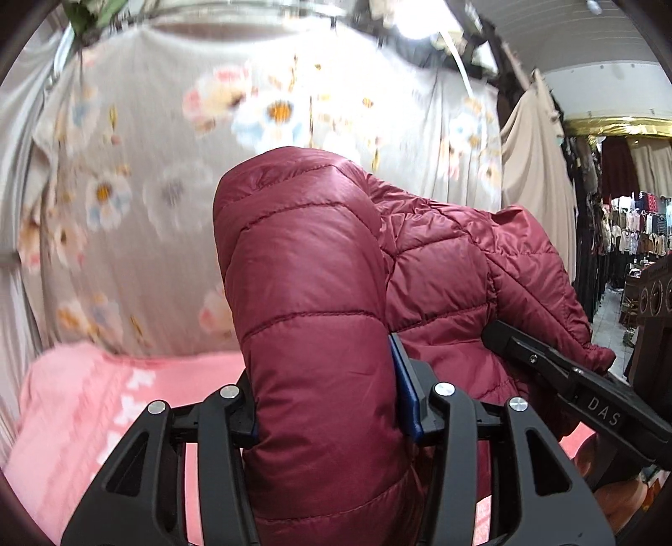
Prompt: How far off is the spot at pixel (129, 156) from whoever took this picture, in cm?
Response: 45.2

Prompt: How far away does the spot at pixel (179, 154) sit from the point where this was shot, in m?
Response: 0.510

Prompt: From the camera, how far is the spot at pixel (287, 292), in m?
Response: 0.085

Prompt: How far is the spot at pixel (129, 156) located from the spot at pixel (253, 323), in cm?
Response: 69.2

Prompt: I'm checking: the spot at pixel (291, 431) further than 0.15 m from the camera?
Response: Nope.

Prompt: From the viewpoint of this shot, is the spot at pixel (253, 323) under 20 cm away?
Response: Yep.

